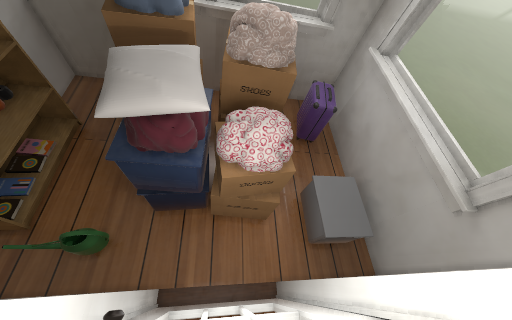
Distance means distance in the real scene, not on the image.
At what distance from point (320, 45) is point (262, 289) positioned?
2.194m

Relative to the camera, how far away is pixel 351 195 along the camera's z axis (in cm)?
161.7

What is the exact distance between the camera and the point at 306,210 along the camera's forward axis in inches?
68.88

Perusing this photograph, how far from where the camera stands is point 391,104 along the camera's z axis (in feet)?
5.187

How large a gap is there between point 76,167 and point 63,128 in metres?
0.372

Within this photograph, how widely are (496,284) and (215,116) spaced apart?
84.51 inches

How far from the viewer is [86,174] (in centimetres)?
164.0

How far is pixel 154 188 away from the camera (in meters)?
1.265

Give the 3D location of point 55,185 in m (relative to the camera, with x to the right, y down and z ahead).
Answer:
(-1.524, 0.194, 1.556)

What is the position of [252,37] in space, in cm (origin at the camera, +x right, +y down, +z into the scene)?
(-1.9, -67.8, 113.3)

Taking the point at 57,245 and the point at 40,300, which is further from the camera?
the point at 57,245

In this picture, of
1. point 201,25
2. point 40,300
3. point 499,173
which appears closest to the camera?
point 40,300

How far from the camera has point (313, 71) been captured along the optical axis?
225.4 cm

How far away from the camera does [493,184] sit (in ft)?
3.164

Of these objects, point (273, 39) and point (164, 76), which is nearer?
point (164, 76)

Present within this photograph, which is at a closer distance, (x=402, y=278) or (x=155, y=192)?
(x=402, y=278)

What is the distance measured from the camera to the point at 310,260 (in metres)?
1.616

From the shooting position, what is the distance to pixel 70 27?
1754 mm

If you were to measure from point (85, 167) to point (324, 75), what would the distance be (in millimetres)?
2470

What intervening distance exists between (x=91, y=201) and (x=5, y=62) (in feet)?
3.417

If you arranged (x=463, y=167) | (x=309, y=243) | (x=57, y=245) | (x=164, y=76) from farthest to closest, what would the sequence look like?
(x=309, y=243) > (x=57, y=245) > (x=463, y=167) > (x=164, y=76)

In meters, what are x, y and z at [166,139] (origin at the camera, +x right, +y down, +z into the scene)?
(-0.417, -0.095, 0.953)

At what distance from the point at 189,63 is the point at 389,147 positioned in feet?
4.992
